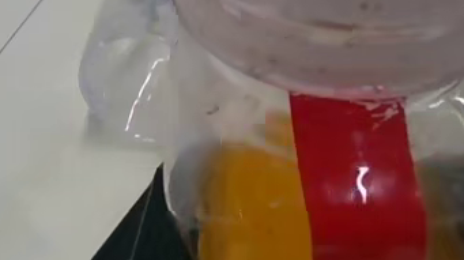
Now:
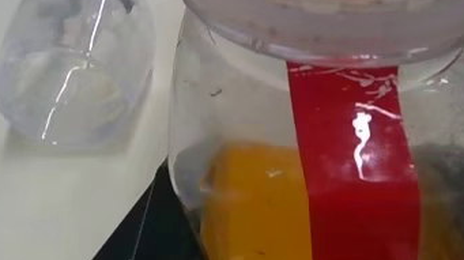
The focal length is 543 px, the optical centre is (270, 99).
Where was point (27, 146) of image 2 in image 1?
[108, 131]
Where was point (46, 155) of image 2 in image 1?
[127, 146]
